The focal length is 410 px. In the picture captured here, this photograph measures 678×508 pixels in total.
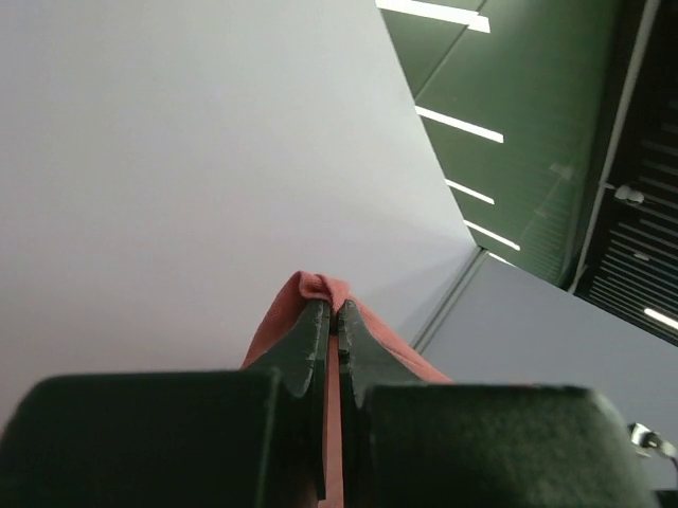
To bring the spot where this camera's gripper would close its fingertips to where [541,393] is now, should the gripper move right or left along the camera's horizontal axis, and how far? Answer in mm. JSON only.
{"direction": "right", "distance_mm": 18}

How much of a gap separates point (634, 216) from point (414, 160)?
8.557 ft

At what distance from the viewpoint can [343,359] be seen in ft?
0.30

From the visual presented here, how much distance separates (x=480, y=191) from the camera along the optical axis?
7.049 feet

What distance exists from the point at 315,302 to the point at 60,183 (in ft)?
0.86

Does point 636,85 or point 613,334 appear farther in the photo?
point 636,85

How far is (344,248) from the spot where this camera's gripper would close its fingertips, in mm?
465

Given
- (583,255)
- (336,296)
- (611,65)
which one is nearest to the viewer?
(336,296)

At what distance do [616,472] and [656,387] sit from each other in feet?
3.36

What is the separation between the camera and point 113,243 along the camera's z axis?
1.140 ft

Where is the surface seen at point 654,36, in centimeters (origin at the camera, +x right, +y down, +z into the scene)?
(118.4, -83.7, 154.6)

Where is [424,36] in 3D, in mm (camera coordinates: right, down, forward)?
(266, -705, 1303)

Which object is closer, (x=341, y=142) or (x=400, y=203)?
(x=341, y=142)

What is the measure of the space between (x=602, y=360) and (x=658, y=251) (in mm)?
2453

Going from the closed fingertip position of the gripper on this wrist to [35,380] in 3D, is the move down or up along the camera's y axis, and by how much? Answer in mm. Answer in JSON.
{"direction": "down", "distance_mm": 86}

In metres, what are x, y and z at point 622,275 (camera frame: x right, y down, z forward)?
(2.289, 0.145, 3.321)

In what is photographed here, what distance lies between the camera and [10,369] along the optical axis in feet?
1.09

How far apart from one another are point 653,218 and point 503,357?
2.21 metres

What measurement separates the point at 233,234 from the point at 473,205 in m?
2.04

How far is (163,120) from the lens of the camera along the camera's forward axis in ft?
1.08

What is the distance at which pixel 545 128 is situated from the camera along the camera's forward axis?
68.61 inches

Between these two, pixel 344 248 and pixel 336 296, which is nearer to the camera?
pixel 336 296

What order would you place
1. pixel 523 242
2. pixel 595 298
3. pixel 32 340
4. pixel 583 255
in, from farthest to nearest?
pixel 595 298
pixel 583 255
pixel 523 242
pixel 32 340

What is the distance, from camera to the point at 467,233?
964 millimetres

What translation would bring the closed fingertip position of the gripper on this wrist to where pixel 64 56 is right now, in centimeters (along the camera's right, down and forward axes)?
(-17.7, -15.0, 11.6)

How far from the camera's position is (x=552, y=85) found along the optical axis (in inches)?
59.56

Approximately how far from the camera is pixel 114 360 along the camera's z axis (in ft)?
1.32
